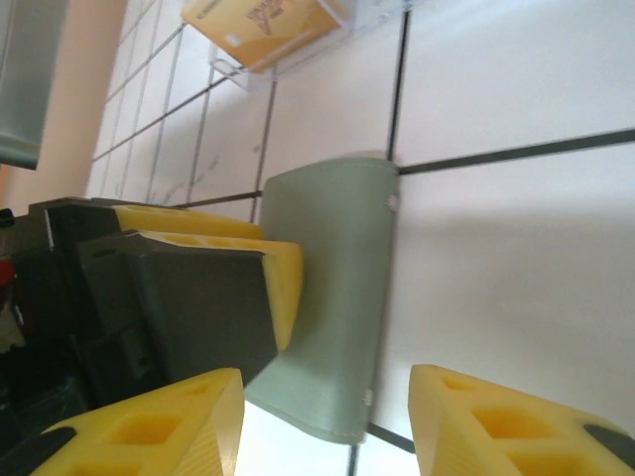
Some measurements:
**Camera-to-pixel (x=357, y=170) range?**
0.155 m

**How far away from the viewer does pixel (x=176, y=77) sit?**
0.391 m

**Ranking pixel (x=130, y=168) and pixel (x=104, y=60) by distance from the camera, which comes out farther?**
Pixel (x=104, y=60)

**Kindly provide the distance between pixel (x=285, y=58) and pixel (x=130, y=168).**
0.296 m

**What's the range from the camera to pixel (x=285, y=58)?**
0.236 m

**What is the distance between the camera and pixel (x=370, y=413)?**
0.147 m

